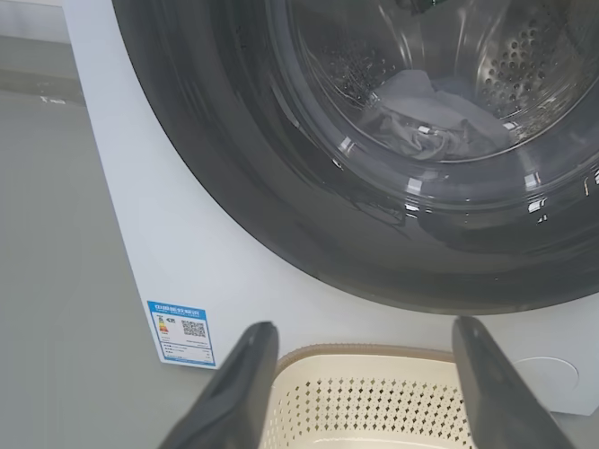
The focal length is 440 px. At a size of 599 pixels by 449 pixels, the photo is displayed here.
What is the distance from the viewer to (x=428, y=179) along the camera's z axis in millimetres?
374

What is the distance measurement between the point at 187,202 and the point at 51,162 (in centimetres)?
64.5

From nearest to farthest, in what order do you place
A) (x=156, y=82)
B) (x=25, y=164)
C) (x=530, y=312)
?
(x=156, y=82), (x=530, y=312), (x=25, y=164)

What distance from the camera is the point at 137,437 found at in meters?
0.50

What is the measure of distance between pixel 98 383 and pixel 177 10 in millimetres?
448

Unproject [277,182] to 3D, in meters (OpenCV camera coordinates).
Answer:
(-0.015, -0.031, 0.343)

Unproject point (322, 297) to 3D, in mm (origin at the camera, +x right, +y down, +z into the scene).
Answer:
(25, 75, 450)

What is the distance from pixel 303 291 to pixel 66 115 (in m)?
0.85

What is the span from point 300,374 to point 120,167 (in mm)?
254

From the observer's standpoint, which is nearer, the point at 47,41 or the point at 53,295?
the point at 53,295

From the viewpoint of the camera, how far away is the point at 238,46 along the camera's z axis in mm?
314

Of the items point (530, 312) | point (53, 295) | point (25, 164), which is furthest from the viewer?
point (25, 164)

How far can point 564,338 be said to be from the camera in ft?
1.41

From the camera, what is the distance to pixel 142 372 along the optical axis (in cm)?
57.1

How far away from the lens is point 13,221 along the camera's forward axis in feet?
2.61

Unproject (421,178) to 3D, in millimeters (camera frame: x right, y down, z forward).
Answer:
(107, -40, 377)

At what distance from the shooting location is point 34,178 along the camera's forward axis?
0.89 meters

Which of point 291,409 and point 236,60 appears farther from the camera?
point 291,409

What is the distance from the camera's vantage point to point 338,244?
1.173ft

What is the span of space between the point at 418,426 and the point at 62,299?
513 mm

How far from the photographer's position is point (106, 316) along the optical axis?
2.108 ft

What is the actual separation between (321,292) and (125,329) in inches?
12.41

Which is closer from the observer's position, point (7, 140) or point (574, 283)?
point (574, 283)
